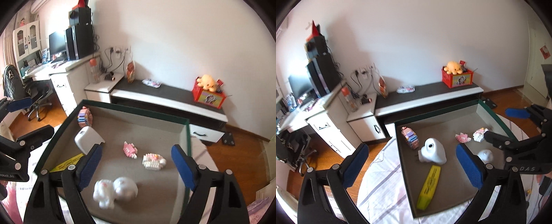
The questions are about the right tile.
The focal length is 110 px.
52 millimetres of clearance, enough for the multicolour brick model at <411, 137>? Yes
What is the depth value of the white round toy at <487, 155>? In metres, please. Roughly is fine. It's 0.17 metres away.
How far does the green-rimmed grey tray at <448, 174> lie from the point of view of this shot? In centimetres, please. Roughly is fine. 20 centimetres.
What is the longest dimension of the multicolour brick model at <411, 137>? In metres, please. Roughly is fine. 0.06 metres or so.
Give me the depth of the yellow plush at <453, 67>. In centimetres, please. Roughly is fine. About 97 centimetres.
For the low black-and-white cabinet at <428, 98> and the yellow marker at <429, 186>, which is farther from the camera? Farther: the low black-and-white cabinet
